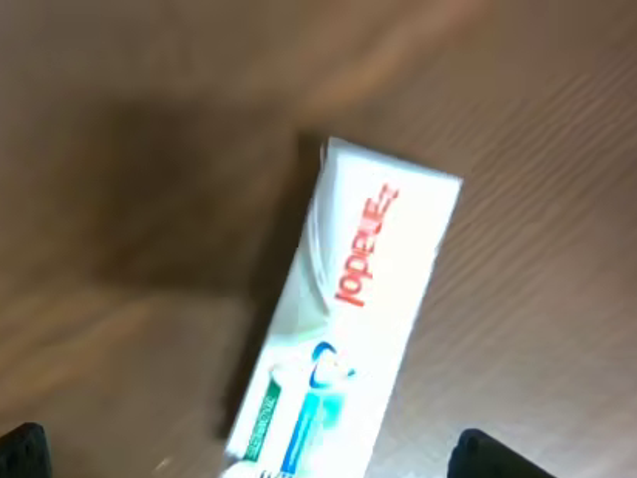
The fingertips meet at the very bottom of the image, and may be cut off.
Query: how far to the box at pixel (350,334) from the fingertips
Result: 3.3 inches
